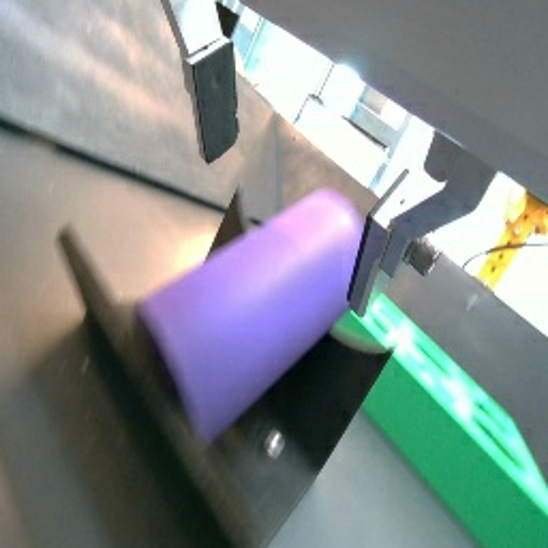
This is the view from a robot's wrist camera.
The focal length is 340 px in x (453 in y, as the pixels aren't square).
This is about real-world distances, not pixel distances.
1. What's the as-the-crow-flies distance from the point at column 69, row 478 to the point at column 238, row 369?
63mm
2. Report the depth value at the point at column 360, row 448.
The depth is 249mm.
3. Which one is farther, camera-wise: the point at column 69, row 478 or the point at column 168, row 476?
Farther: the point at column 168, row 476
